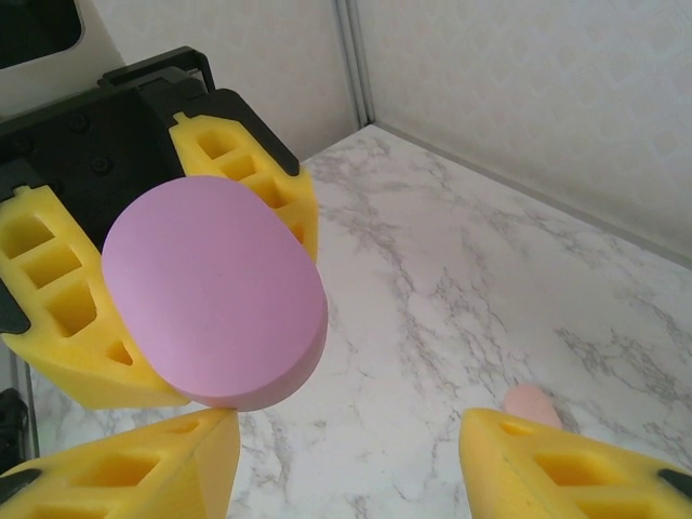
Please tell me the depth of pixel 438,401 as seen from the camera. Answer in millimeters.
433 millimeters

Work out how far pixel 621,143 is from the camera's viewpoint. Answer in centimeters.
49.8 centimeters

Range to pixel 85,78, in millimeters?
133 millimeters

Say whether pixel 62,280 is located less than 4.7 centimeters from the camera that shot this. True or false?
False

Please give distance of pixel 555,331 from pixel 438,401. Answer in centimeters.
15.1 centimeters

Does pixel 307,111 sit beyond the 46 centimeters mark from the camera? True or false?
True

